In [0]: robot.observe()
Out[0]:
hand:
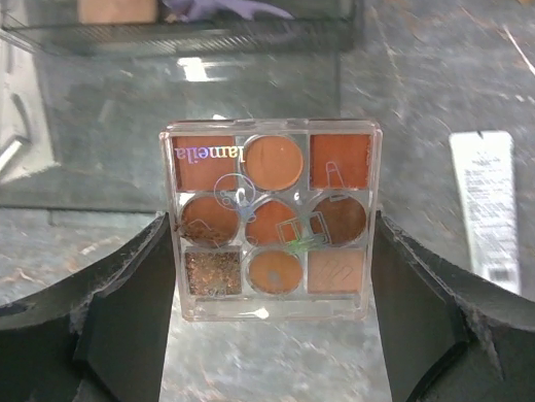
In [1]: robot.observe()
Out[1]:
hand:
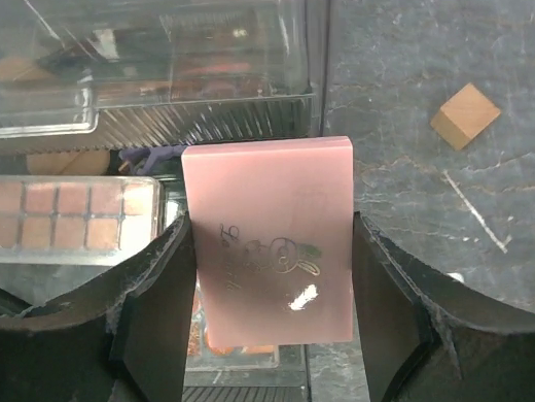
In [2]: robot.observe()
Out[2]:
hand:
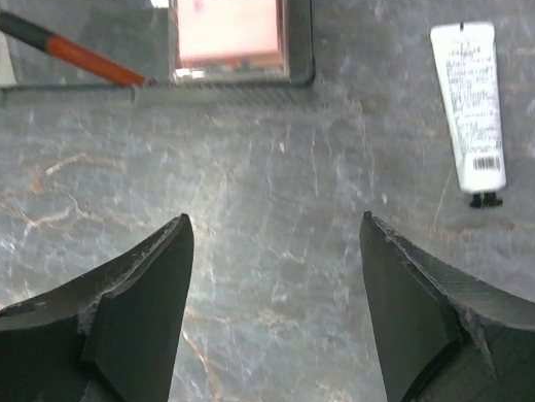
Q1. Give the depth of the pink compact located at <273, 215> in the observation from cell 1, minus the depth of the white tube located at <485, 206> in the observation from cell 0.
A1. -13.4 cm

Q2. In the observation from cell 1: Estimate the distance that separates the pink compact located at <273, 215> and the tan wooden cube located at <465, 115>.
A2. 21.0 cm

